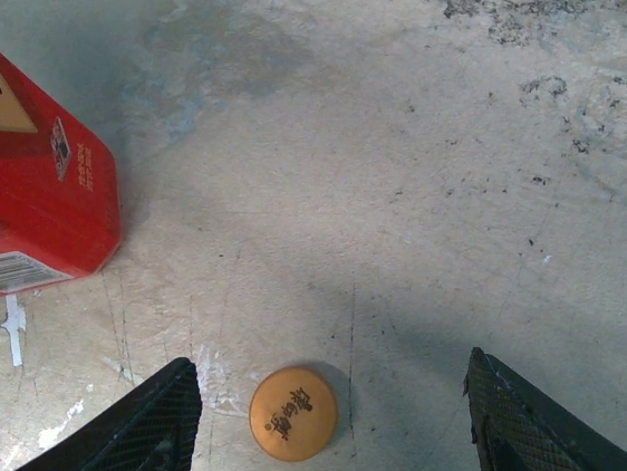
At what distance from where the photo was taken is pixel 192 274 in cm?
17.2

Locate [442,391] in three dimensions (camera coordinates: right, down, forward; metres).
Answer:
(0.046, 0.055, 0.155)

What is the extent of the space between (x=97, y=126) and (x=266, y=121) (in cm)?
7.6

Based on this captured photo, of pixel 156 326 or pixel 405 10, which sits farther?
pixel 405 10

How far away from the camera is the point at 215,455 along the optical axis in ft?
0.496

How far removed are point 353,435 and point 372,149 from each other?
11.3 centimetres

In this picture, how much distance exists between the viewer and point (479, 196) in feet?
0.582

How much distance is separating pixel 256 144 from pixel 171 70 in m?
0.058

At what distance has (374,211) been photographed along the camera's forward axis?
17.7 cm

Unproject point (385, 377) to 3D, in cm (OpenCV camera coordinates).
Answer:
(2.6, 5.1, 15.7)

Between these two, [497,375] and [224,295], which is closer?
[497,375]

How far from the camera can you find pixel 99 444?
61mm

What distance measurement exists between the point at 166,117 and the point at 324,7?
0.094 m

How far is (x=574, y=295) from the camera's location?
0.163m

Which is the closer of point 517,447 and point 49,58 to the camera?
point 517,447

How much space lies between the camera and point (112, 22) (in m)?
0.215

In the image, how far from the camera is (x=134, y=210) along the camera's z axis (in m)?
0.182

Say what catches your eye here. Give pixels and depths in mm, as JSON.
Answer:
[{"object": "orange cap", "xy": [292, 413], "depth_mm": 143}, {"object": "white scrap", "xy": [13, 329], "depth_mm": 168}]
